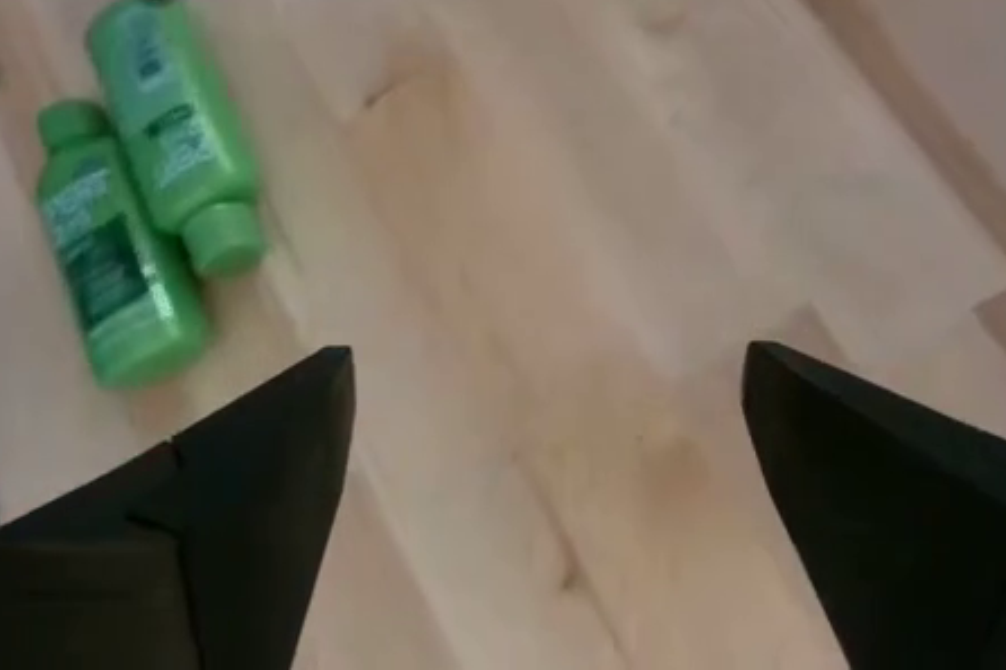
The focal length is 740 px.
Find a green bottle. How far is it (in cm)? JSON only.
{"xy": [129, 278], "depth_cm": 22.6}
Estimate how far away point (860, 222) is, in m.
0.187
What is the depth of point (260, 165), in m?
0.245
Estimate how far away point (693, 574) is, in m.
0.190
